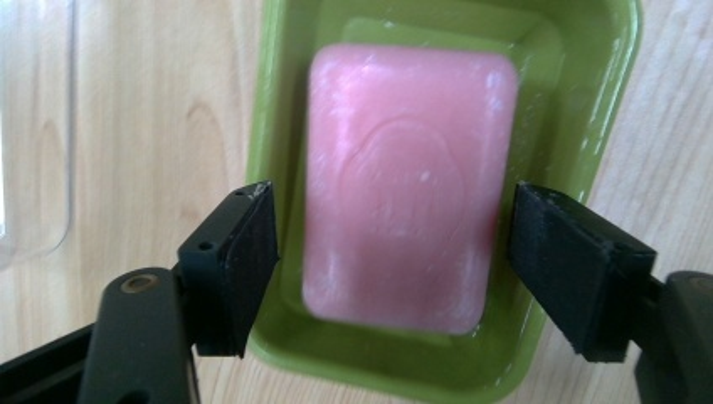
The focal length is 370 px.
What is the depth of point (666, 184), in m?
0.12
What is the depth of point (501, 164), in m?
0.09
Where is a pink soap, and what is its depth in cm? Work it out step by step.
Location: (409, 184)
Edges: (392, 327), (417, 47)
Apparent size = √((417 - 392)² + (327 - 47)²) = 281 px
True size ≈ 7.5 cm
Distance = focal length × true size / apparent size = 370 × 7.5 / 281 = 9.9 cm
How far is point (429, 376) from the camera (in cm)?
11.4
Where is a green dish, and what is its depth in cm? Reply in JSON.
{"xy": [604, 76], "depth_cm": 8.8}
